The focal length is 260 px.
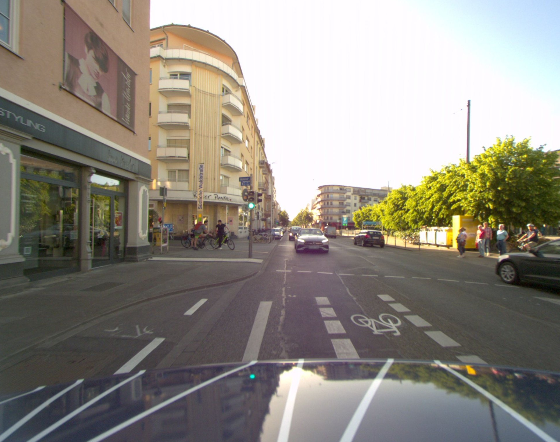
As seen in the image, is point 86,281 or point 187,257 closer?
point 86,281

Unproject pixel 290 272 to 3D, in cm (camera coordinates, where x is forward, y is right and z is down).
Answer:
(944, 27, 184)

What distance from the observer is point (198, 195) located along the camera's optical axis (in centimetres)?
2111

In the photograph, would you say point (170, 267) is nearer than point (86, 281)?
No

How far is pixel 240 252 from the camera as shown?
50.2 ft

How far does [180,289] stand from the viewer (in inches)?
263

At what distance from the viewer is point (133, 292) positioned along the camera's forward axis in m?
6.38

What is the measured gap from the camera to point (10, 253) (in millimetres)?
5721

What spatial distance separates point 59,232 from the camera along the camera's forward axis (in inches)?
481

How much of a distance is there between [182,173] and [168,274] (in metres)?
19.8

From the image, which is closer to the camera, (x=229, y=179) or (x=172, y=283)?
(x=172, y=283)

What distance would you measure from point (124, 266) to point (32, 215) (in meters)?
3.65

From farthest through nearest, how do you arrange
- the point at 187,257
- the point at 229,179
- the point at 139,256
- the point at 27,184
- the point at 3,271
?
1. the point at 229,179
2. the point at 187,257
3. the point at 139,256
4. the point at 27,184
5. the point at 3,271

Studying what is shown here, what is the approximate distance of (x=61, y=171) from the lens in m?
7.50

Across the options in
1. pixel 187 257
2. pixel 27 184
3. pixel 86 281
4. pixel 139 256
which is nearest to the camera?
pixel 27 184

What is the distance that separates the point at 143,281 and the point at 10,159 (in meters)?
3.78

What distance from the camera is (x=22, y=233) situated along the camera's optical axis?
21.0ft

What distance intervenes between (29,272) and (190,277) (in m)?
3.50

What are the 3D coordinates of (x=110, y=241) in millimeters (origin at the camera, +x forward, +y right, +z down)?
(9184, -5684, 686)

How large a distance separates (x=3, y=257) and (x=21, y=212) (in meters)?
1.23

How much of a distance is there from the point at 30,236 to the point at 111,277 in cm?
208

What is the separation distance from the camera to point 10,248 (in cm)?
573

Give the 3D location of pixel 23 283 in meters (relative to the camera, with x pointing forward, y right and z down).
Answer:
(6.18, -5.65, 1.37)
